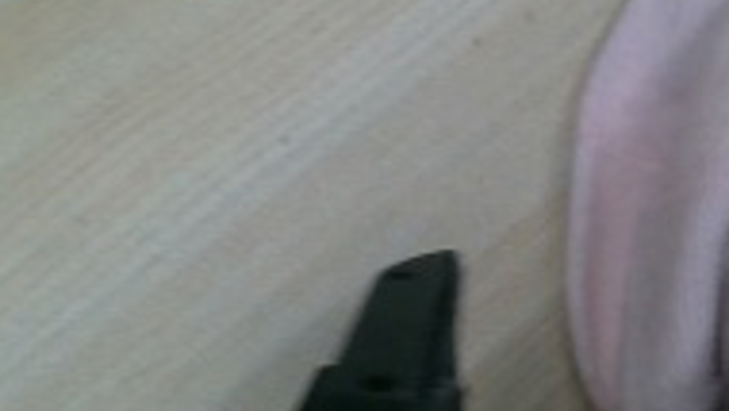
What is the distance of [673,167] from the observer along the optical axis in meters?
0.10

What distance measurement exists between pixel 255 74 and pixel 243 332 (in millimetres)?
41

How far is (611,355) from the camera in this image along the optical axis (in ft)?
0.38

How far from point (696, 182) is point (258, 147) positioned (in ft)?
0.22

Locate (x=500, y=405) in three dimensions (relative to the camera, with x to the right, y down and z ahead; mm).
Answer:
(20, 29, 118)

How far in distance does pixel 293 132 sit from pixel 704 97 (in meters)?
0.06

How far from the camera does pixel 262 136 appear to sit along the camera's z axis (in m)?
0.14

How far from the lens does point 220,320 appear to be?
128mm

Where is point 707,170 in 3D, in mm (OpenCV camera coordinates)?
(43, -5, 100)

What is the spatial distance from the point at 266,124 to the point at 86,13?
0.04 meters

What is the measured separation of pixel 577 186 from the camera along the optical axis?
4.96 inches

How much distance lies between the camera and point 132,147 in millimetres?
139

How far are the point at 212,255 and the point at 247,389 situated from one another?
2.1cm

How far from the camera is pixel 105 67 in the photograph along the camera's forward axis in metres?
0.14

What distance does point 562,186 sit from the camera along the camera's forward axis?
0.13m

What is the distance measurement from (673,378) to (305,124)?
7.2cm

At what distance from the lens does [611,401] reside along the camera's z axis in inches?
4.50

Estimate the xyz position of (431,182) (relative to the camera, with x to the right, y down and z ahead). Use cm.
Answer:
(1.1, -0.3, 13.0)
